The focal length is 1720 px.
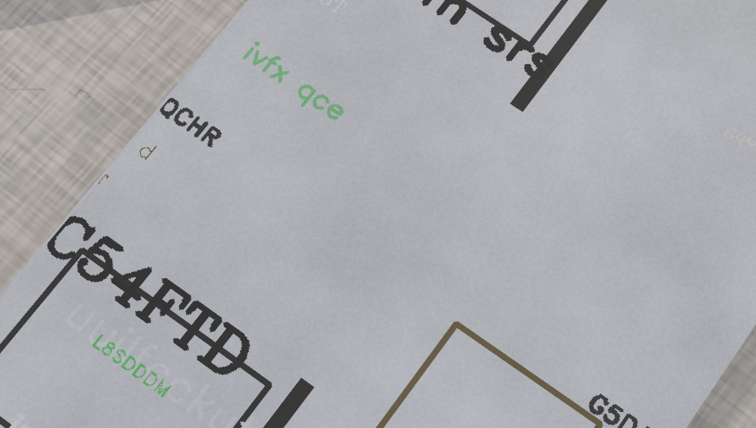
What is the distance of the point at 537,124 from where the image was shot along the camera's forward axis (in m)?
0.415

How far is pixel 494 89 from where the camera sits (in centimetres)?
41.7

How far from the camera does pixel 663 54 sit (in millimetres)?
422

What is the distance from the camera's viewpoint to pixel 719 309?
400 mm

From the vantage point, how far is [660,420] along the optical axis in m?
0.391

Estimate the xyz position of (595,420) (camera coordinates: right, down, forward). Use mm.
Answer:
(49, 47, 390)

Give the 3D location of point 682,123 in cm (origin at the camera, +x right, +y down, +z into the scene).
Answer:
(7.4, -2.2, 41.6)

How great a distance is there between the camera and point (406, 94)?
0.416 m

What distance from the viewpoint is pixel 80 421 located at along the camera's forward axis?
387 mm

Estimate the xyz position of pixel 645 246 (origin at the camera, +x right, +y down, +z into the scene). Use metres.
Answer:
(0.063, 0.008, 0.405)

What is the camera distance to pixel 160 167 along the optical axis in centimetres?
40.8

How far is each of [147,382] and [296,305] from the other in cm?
3.8

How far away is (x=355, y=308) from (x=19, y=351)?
7.7cm

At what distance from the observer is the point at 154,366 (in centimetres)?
39.2

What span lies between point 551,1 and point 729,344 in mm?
96

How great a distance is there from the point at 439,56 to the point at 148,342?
9.9 cm

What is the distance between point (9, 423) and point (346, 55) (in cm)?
11.9

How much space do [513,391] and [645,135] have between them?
2.83 inches
